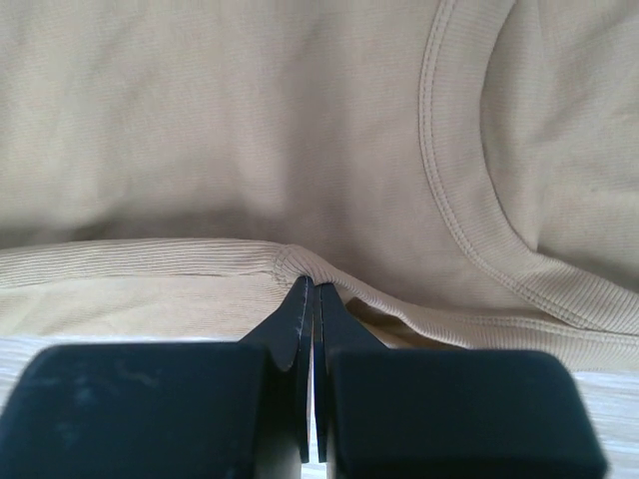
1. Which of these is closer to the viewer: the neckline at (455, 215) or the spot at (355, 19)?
The spot at (355, 19)
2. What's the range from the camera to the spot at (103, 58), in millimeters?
167 millimeters
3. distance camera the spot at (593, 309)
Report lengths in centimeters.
17.4 centimeters
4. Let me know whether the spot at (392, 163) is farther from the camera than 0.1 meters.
Yes
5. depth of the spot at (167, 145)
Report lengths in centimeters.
18.0 centimeters
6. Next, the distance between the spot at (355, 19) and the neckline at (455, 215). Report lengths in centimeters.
9.2 centimeters
